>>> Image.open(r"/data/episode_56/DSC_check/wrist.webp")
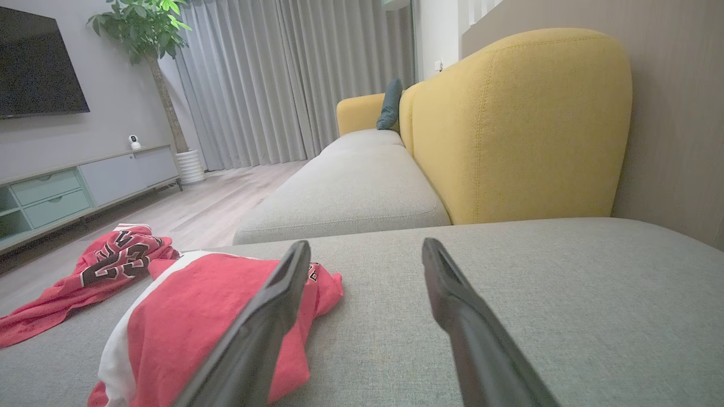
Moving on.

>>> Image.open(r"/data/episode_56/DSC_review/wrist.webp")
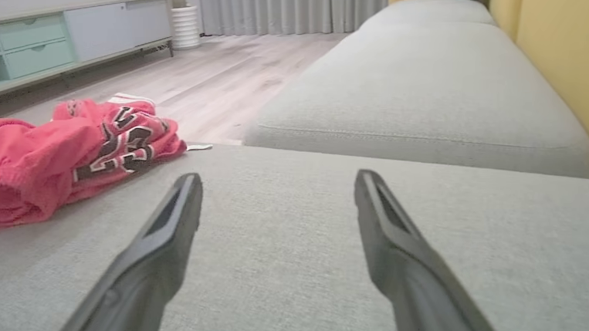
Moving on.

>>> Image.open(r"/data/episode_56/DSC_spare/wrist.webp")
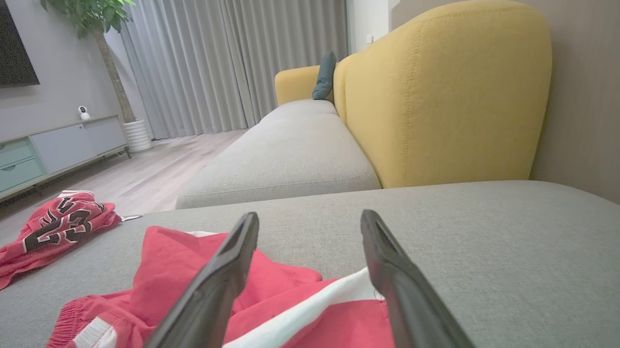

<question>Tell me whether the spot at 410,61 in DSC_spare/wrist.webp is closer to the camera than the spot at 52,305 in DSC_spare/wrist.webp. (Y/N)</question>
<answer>N</answer>
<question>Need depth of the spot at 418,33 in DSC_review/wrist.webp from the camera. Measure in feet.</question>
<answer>4</answer>
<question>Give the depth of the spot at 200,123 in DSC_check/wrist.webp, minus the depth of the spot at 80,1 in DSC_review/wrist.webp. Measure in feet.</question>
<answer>4</answer>
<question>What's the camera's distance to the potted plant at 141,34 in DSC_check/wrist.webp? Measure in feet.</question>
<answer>9</answer>
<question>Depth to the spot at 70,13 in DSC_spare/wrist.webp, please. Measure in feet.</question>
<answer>9</answer>
